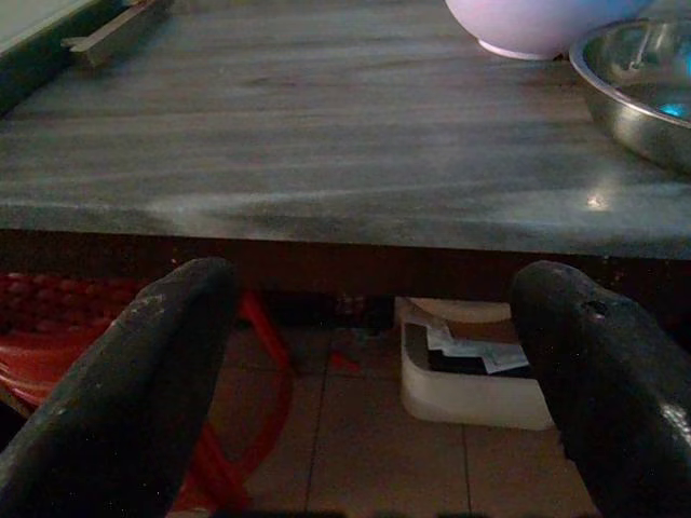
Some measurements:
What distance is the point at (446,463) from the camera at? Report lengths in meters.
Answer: ~0.801 m
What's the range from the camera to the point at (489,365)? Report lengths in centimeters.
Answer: ~69.6 cm
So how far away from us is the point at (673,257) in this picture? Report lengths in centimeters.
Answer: ~17.1 cm
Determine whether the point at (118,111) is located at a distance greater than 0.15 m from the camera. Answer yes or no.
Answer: yes
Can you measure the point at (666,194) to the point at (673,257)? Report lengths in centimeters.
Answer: ~2.7 cm
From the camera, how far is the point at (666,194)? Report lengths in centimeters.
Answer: ~17.9 cm
